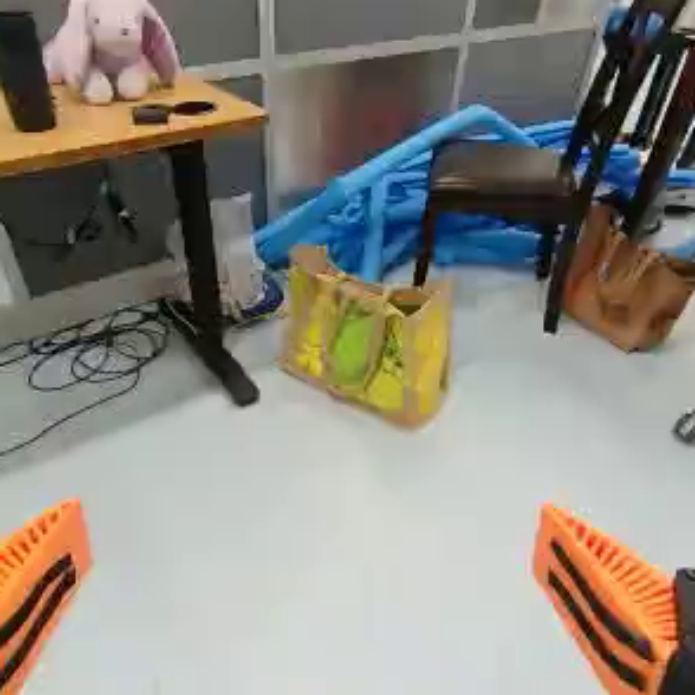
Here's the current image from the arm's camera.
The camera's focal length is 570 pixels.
Give an estimate of the distance between the brown bag located at 629,280 and the plush rabbit located at 109,41. Measure in m.
Around 1.45 m.

The yellow bag located at 365,343 — how wide is it in reality (m)?
Approximately 0.31 m.

Calculate the distance from the dark chair located at 556,164 to the black cup located at 17,69. Measure in m.
Roughly 1.43 m.

Which one's further back, the dark chair located at 556,164 or the black cup located at 17,69?
It would be the dark chair.

length the yellow bag located at 365,343 please
Measure in m.
That's around 0.47 m.

